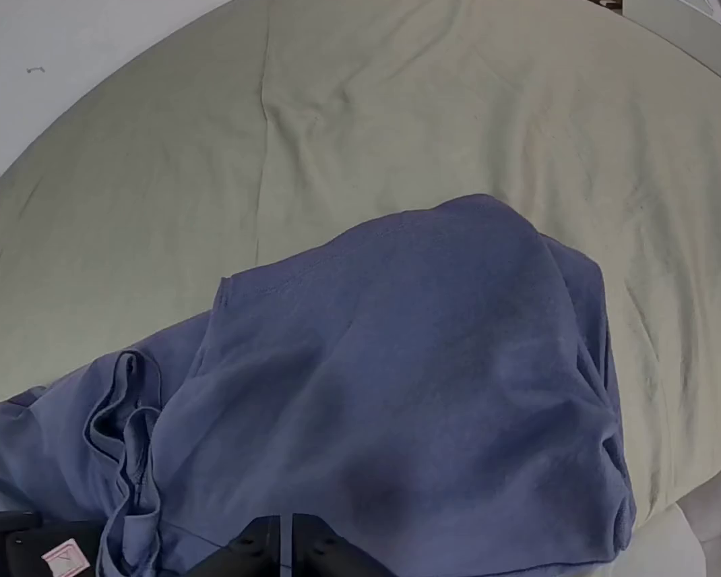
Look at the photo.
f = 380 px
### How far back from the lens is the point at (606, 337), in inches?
Roughly 5.9 inches.

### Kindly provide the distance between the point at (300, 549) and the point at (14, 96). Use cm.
Around 127.9 centimeters.

